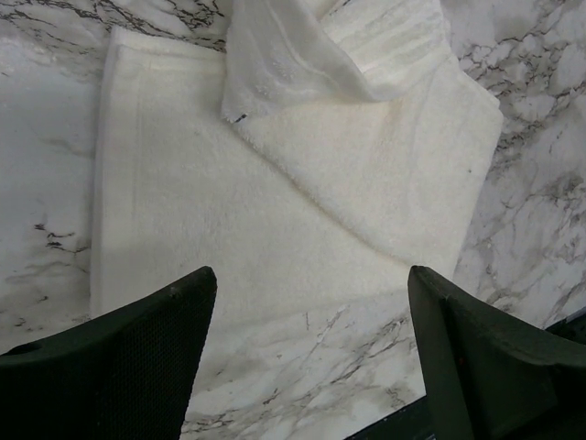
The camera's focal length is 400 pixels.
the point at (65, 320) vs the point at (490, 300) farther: the point at (490, 300)
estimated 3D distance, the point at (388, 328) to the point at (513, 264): 0.191 m
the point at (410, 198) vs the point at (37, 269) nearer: the point at (37, 269)
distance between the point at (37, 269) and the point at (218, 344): 0.107 m
